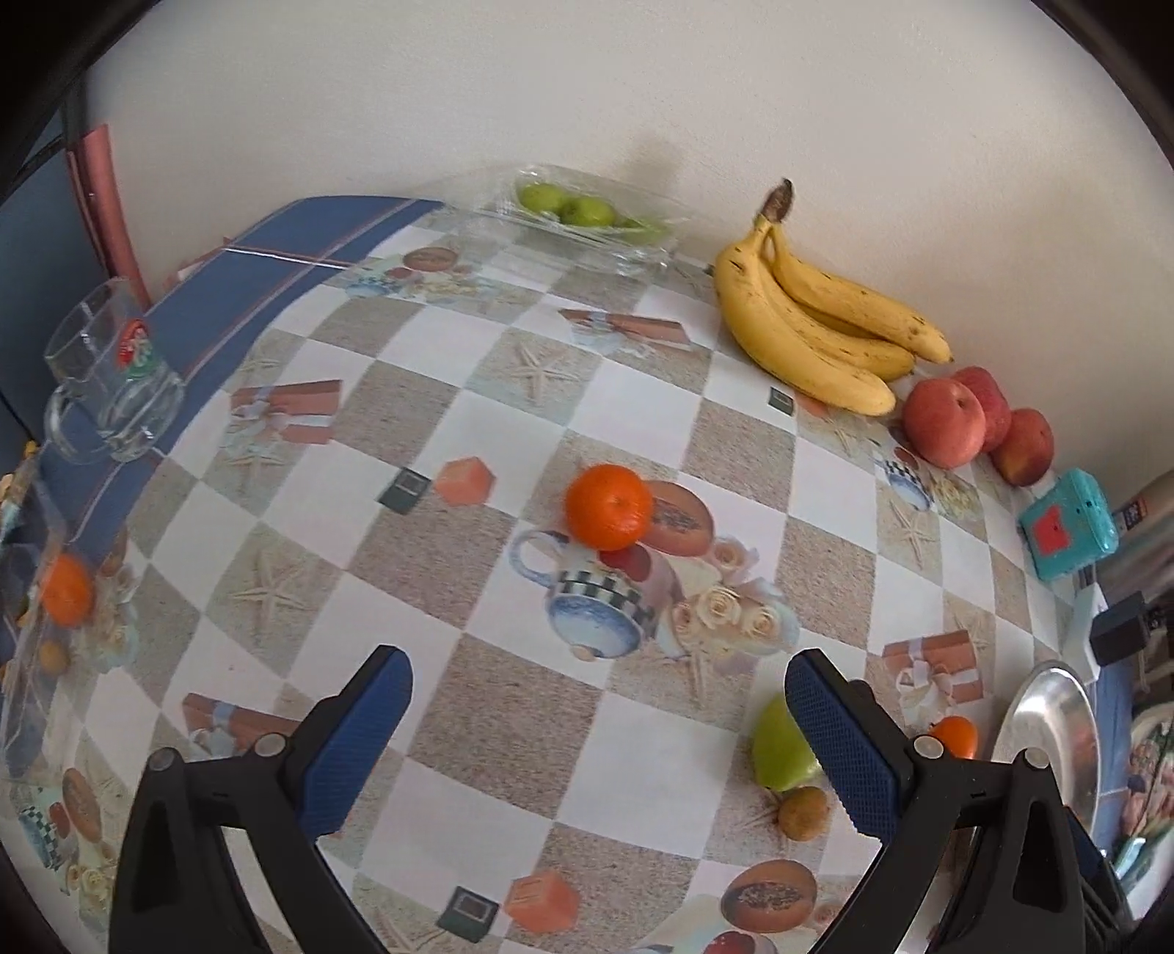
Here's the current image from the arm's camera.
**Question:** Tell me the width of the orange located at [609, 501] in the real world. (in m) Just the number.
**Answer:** 0.039

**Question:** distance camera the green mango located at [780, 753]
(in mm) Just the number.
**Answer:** 149

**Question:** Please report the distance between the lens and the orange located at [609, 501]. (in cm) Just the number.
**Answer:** 19.0

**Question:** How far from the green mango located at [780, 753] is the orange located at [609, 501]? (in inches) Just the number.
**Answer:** 5.0

